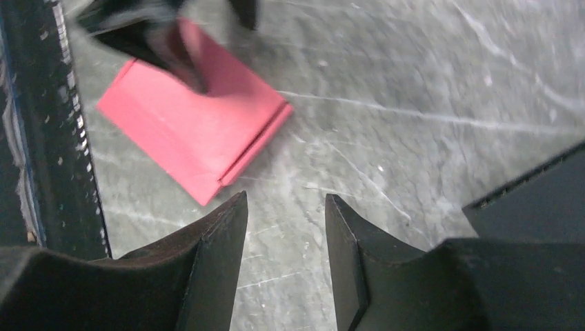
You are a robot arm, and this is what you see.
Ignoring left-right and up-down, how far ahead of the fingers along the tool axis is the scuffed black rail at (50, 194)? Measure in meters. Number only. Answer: 0.073
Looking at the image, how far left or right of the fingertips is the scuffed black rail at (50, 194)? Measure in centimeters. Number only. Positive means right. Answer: -22.6
